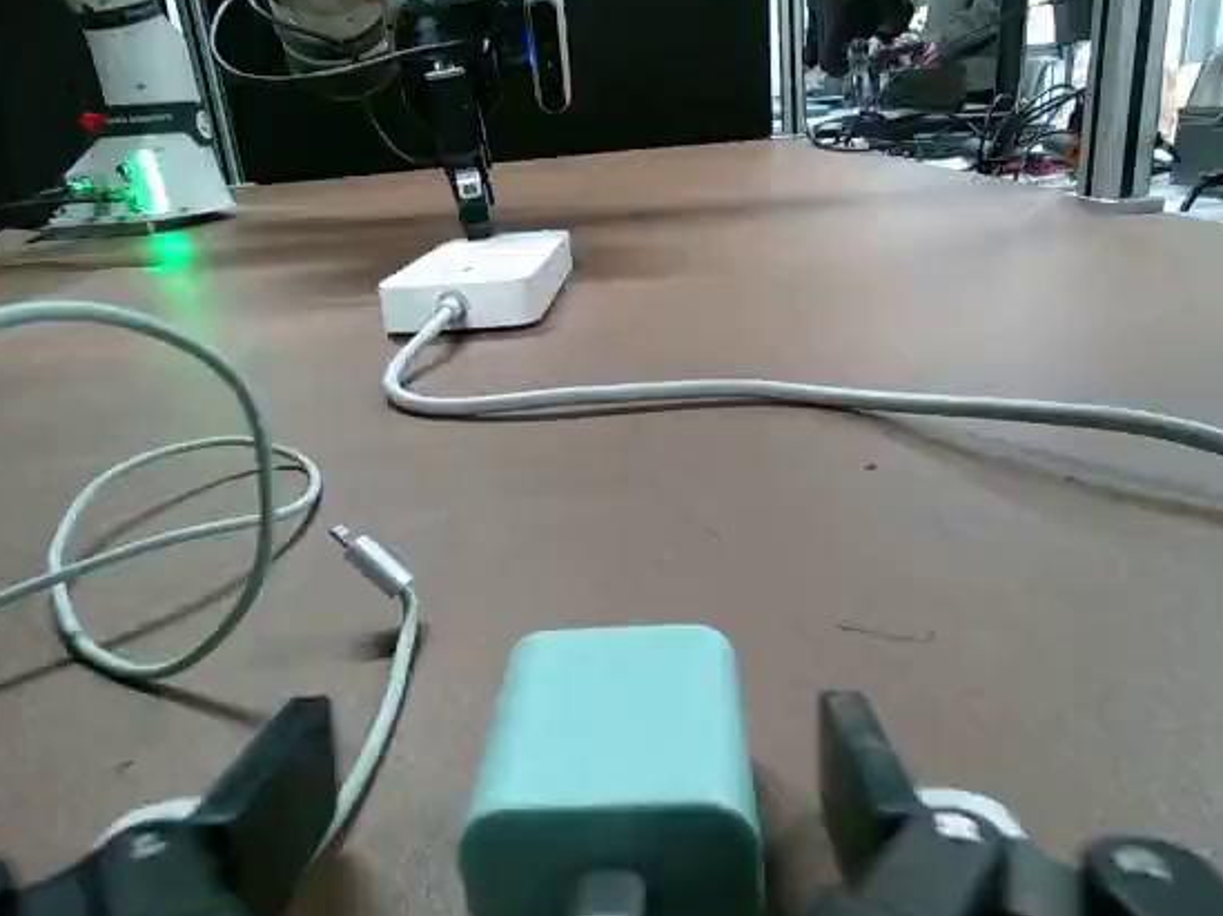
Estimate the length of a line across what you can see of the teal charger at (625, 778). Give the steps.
Real size ≈ 4.0 cm
Edges: (477, 778), (754, 778)
Apparent size = 754 - 477 = 277 px
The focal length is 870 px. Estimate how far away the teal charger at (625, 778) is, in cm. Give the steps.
Depth = focal length · real size / apparent size = 870 · 4.0 / 277 = 12.6 cm
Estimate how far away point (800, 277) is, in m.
0.533
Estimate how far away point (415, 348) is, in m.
0.405
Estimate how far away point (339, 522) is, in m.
0.263
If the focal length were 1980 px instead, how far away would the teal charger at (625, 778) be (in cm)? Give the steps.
Depth = focal length · real size / apparent size = 1980 · 4.0 / 277 = 28.6 cm
